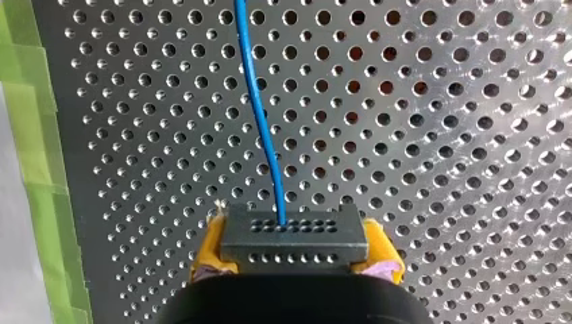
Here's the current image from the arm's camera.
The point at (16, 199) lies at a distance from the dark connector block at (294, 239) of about 0.33 metres.
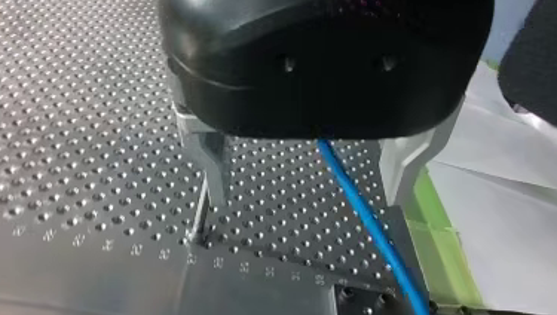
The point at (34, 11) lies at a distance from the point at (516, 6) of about 1.00 metres.
